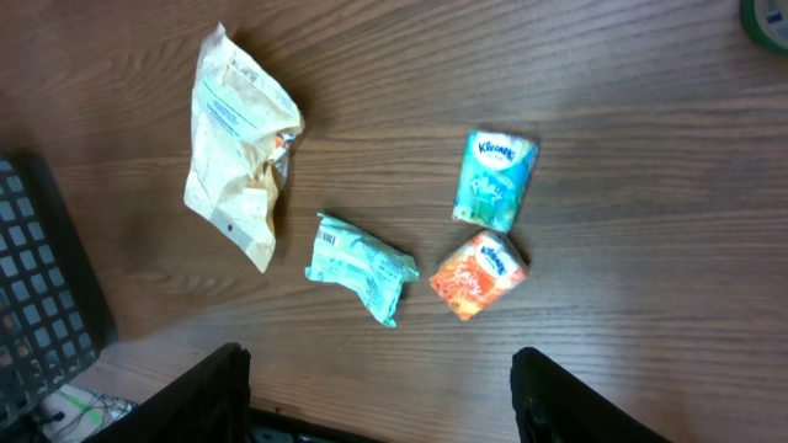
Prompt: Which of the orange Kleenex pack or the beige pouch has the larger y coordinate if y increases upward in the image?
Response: the beige pouch

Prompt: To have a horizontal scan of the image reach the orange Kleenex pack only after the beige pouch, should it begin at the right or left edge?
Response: left

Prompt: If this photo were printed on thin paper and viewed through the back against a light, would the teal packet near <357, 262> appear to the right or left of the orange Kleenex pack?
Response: right

